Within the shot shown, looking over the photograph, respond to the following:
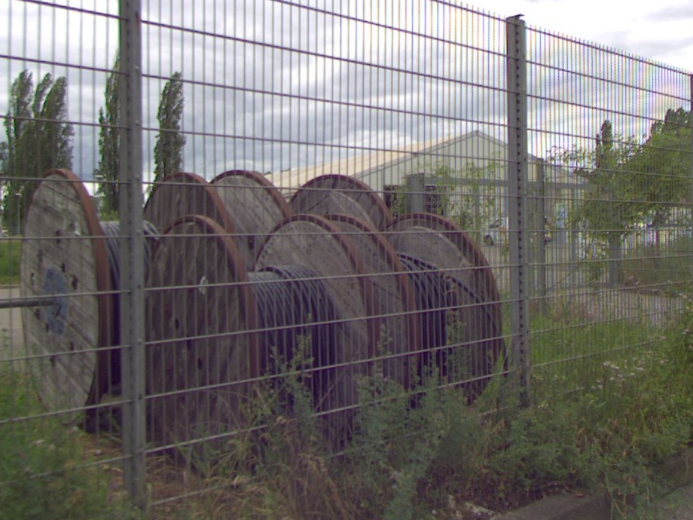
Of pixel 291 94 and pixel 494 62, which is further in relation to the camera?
pixel 494 62

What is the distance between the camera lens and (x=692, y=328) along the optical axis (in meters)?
5.68

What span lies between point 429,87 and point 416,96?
0.09 metres

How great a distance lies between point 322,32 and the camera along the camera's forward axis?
3.39m

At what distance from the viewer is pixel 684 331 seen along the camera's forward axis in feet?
18.6

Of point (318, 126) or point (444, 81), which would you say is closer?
point (318, 126)

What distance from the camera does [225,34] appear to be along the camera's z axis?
2.99 meters

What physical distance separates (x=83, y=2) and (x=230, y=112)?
2.31 feet

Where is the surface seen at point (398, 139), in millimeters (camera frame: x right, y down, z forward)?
(258, -585, 3752)

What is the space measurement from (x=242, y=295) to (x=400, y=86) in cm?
136

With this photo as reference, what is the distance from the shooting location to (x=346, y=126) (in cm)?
351

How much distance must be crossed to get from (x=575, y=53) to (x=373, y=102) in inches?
75.1

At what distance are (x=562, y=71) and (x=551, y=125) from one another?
0.34 meters

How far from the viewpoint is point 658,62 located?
5569 millimetres

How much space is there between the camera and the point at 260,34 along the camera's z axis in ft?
10.4

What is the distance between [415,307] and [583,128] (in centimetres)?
158

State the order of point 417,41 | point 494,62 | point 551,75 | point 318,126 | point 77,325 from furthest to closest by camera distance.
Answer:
point 77,325 → point 551,75 → point 494,62 → point 417,41 → point 318,126

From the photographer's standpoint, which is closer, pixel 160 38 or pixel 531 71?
pixel 160 38

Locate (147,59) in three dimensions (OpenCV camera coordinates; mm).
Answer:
(-754, -728, 2776)

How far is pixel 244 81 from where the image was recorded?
10.2 feet

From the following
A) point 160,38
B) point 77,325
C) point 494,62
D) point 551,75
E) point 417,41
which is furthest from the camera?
point 77,325

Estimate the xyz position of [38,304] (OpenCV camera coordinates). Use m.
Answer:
(-2.35, 0.32, 5.67)

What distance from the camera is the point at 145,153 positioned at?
281 cm
